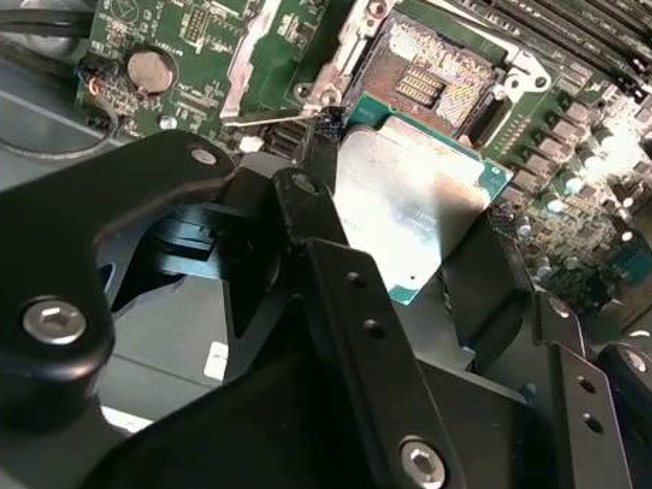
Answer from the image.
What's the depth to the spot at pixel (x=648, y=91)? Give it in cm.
24.2cm from the camera.
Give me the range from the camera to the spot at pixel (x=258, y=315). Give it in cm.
Around 10.4cm.
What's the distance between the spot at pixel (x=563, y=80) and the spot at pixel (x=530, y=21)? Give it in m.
I get 0.033m.
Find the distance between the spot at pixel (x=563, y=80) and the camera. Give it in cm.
Estimated at 24.6cm.
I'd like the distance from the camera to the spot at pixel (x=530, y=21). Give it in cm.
Approximately 23.1cm.
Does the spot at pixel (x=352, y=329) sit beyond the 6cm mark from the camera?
Yep.
